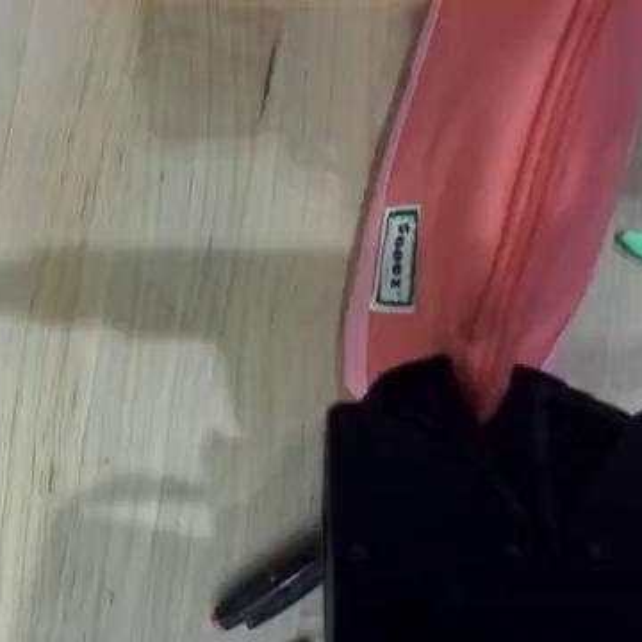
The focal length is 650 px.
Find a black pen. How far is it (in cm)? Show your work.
Position in the image: (270, 591)
Edges: (259, 570), (284, 609)
Apparent size = sqrt((284 - 259)**2 + (609 - 570)**2) = 46 px
Physical size ~ 1.7 cm
Distance from the camera = focal length * physical size / apparent size = 650 * 1.7 / 46 = 24.0 cm
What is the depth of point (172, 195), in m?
0.251
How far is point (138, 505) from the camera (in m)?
0.246
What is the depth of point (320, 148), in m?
0.260
